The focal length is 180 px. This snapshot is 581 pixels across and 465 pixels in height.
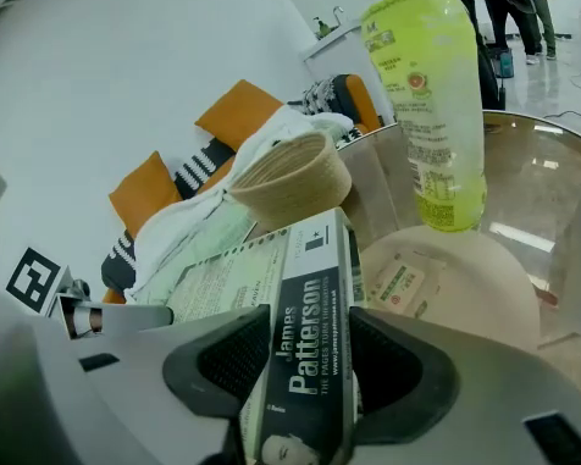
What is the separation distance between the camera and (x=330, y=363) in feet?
0.27

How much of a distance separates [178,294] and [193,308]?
3.9 cm

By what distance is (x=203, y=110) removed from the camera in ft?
2.96

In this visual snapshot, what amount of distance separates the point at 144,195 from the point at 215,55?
2.962ft

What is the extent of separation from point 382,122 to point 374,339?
1.37 metres

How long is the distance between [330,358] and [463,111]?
15.0 centimetres

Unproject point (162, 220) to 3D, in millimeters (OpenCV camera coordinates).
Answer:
(-568, -46, 747)

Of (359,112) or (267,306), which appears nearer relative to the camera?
(267,306)

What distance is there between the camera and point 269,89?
1005 mm

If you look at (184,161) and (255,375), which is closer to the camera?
(255,375)

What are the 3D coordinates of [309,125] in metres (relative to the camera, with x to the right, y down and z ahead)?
(0.070, -0.432, 0.668)

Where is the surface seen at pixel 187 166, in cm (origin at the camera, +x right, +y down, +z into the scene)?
(-58.2, -35.6, 93.6)

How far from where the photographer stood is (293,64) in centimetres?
99.4

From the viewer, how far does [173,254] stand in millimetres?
735

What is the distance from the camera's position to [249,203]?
25.2 cm

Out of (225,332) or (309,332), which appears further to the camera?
(309,332)

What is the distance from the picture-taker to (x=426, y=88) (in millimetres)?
63

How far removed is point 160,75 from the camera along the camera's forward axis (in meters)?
0.72

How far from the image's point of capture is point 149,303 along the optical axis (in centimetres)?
57.6

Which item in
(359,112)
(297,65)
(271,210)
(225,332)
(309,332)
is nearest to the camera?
(225,332)

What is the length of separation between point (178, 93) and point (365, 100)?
1.00 metres

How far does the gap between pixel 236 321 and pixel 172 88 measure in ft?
4.17

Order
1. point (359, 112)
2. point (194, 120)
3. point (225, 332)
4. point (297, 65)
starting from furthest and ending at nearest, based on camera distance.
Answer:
point (297, 65) > point (194, 120) > point (359, 112) > point (225, 332)
